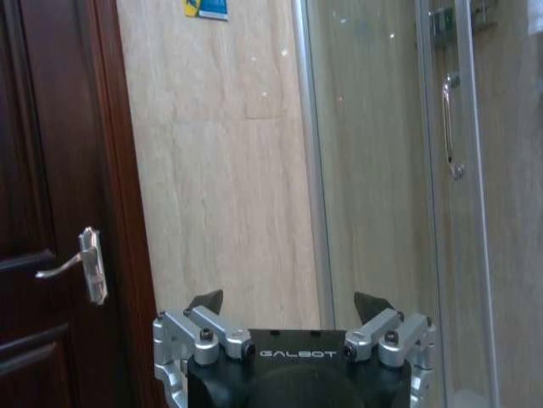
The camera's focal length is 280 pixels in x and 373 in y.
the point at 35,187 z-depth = 65.5 cm
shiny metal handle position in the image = 92,262
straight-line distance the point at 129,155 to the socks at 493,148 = Not in frame
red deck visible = False
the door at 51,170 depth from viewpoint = 66.9 cm
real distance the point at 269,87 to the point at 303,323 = 57.4 cm
